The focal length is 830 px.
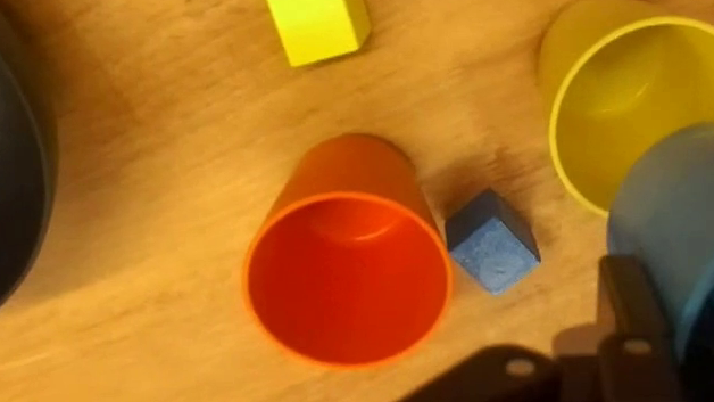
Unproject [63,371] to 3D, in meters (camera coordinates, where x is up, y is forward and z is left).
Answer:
(-0.084, 0.438, 0.142)

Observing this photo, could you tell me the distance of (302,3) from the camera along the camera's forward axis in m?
0.324

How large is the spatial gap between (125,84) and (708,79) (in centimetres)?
23.8

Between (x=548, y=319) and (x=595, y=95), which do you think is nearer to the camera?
(x=595, y=95)

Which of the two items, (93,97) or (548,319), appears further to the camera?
(548,319)

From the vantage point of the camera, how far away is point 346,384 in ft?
1.439

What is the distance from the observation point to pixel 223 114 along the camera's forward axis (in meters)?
0.376

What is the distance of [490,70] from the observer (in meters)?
0.362

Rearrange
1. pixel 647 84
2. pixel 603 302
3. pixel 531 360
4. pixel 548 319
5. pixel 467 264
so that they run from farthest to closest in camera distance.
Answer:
pixel 548 319 > pixel 467 264 > pixel 647 84 > pixel 603 302 > pixel 531 360

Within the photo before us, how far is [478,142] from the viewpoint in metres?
0.378

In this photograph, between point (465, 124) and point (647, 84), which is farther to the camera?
point (465, 124)

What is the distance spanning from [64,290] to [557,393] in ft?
1.117

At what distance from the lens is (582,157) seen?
326 mm

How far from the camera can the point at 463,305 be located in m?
0.417

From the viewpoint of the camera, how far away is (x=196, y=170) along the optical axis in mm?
387

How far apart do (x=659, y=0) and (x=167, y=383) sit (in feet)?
0.990

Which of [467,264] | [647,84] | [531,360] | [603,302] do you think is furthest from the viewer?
[467,264]

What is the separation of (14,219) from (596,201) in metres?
0.234

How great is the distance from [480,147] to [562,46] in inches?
3.35

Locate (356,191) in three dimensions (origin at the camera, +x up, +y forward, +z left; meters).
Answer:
(0.003, 0.297, 0.000)

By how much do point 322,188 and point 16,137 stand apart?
0.143m

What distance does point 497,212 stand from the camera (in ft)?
1.205

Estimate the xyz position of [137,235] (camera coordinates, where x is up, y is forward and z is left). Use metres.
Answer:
(-0.016, 0.403, 0.099)
